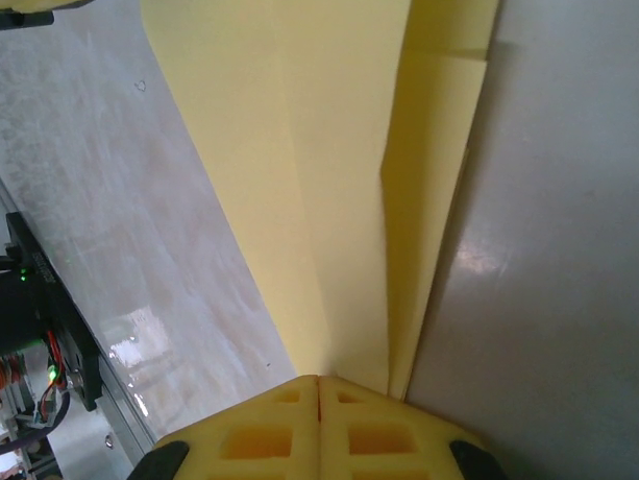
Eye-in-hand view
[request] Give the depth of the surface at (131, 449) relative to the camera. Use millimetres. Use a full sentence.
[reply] Measured from the camera, the surface at (131, 449) is 260 mm away.
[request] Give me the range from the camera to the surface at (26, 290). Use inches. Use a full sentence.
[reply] The estimated depth of the surface at (26, 290) from the camera is 12 in.
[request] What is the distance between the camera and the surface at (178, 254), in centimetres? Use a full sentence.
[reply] The depth of the surface at (178, 254) is 14 cm.
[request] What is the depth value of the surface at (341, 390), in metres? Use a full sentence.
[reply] The distance from the camera to the surface at (341, 390) is 0.08 m.
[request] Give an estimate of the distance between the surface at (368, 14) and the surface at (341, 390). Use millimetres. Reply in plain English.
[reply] Straight-line distance, the surface at (368, 14) to the surface at (341, 390): 67 mm.
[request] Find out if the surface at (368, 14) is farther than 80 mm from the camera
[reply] No
